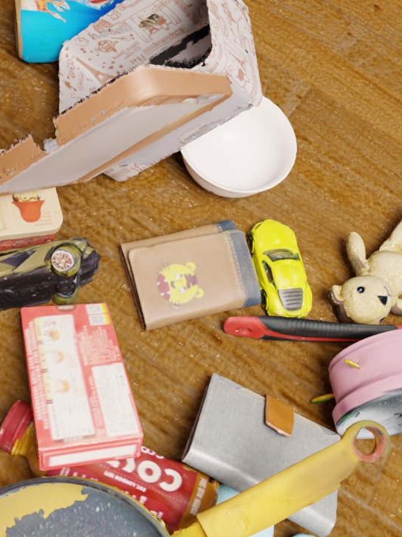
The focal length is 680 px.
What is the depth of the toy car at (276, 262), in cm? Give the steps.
Edge pixels: (268, 219), (292, 317)
Actual span ≈ 9.8 cm
Span in the image = √((292 - 268)² + (317 - 219)²) = 101 px
Depth = focal length · actual span / span in the image = 680 · 9.8 / 101 = 66.0 cm
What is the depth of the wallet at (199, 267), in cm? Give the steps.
Edge pixels: (131, 287), (251, 259)
Actual span ≈ 11.5 cm
Span in the image = √((251 - 131)² + (287 - 259)²) = 123 px
Depth = focal length · actual span / span in the image = 680 · 11.5 / 123 = 63.6 cm
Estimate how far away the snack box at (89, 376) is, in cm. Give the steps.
Edge pixels: (71, 304), (91, 464)
Actual span ≈ 12.7 cm
Span in the image = √((91 - 71)² + (464 - 304)²) = 161 px
Depth = focal length · actual span / span in the image = 680 · 12.7 / 161 = 53.6 cm
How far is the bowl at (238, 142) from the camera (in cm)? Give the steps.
Edge pixels: (198, 184), (291, 125)
Actual span ≈ 10.9 cm
Span in the image = √((291 - 198)² + (184 - 125)²) = 110 px
Depth = focal length · actual span / span in the image = 680 · 10.9 / 110 = 67.4 cm
